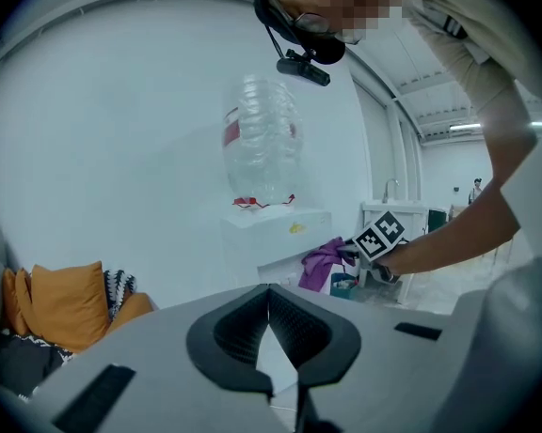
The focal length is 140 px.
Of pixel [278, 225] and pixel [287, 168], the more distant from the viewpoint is pixel [287, 168].
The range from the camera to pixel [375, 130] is 156.2 cm.
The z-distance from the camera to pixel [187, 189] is 55.5 cm.
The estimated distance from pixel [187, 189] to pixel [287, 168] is 43.8 cm.
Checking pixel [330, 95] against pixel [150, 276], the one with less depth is pixel [150, 276].
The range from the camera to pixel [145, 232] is 47.9 cm.
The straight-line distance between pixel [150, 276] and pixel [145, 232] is 20.5 cm.
